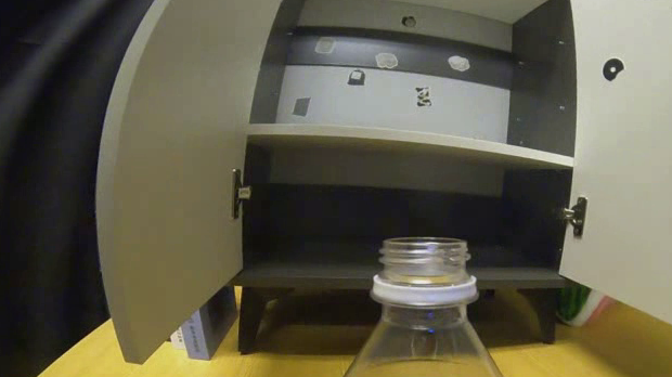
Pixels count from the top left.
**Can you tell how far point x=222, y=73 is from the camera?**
I'd say 29.9 cm.

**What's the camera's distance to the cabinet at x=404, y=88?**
I'd say 66.7 cm.

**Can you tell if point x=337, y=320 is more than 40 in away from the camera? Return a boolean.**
false

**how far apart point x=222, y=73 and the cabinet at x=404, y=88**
I get 45.0 cm.

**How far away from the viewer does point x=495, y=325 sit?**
Maybe 48.0 cm.

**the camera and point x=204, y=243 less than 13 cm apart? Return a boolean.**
false

